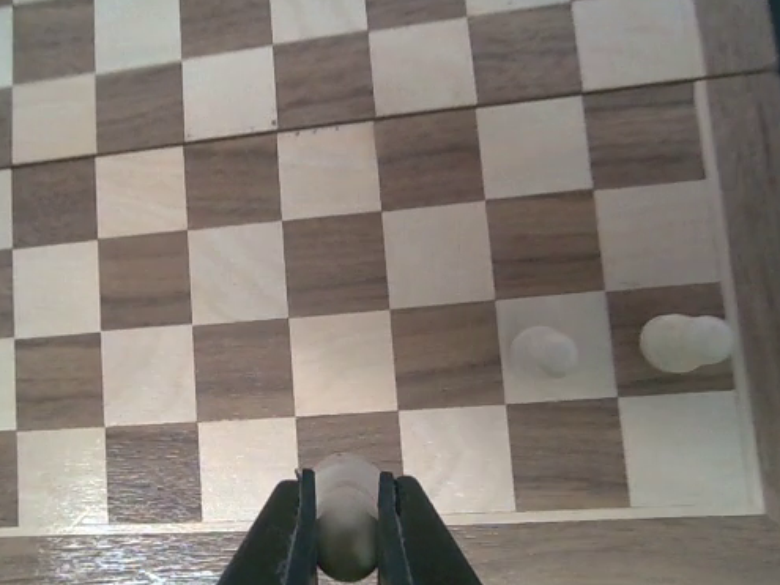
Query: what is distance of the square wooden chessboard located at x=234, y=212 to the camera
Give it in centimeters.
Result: 19
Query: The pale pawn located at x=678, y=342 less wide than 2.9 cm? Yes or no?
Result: Yes
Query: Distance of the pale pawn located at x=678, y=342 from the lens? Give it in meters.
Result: 0.15
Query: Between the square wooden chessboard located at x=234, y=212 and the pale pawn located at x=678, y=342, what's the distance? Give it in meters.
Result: 0.13
